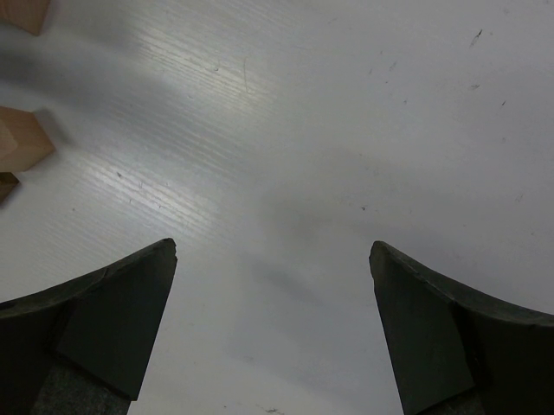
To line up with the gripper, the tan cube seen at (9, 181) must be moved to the right in this image.
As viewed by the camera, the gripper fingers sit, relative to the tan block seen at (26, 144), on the right.
